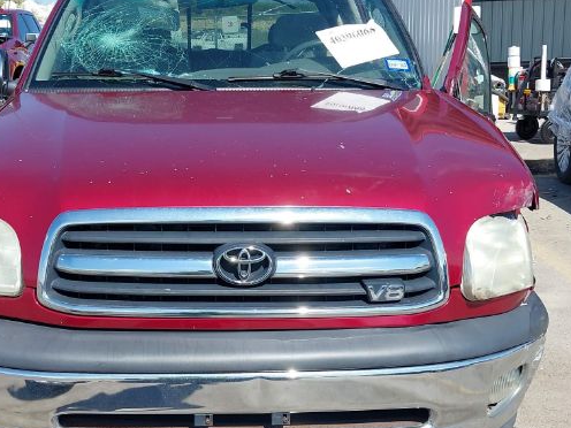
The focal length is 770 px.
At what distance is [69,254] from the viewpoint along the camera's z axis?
2.00 m

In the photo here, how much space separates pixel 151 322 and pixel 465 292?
858mm

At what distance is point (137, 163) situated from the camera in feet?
7.02

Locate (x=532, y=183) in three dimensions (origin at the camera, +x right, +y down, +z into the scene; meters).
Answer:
(0.74, -0.09, 2.38)

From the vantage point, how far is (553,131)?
27.6 ft

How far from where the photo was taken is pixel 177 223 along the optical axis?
6.59ft

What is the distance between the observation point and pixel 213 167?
2.13 metres

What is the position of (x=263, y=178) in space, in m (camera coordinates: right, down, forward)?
(-0.06, -0.10, 2.08)

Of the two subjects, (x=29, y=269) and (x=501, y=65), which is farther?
(x=501, y=65)

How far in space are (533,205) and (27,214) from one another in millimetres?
1503

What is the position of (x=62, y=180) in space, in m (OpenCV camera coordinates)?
(-0.62, -0.09, 2.08)

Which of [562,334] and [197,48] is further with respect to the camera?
[562,334]

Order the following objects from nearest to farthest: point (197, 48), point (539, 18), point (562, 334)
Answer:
point (197, 48)
point (562, 334)
point (539, 18)

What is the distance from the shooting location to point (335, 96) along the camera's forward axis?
2888 millimetres

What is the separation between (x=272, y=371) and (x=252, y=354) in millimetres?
63

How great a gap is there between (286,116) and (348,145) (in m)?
0.32

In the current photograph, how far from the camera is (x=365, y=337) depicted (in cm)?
203

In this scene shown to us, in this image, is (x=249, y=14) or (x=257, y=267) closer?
(x=257, y=267)

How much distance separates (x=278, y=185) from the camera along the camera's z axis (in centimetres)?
207

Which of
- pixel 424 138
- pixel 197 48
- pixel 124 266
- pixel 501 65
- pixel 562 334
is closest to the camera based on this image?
pixel 124 266

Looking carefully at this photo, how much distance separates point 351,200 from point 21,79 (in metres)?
1.77

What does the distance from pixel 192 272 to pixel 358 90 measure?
1.32m

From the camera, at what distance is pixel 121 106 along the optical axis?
269 centimetres
